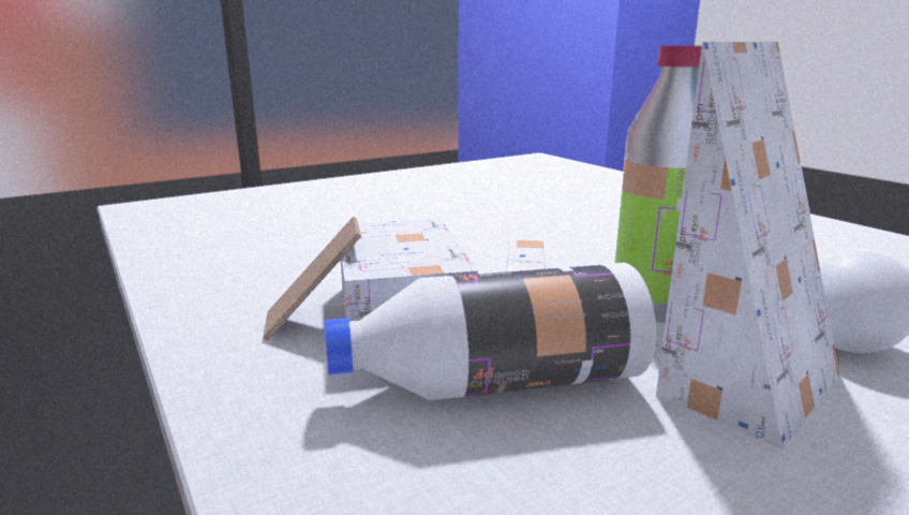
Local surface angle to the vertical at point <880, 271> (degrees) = 55
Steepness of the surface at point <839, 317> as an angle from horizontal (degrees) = 88
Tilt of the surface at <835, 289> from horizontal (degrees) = 64
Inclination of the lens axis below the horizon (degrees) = 20
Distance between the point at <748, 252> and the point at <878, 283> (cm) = 12.8
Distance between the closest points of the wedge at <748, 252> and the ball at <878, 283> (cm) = 1.0
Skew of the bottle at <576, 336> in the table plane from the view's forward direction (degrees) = 78
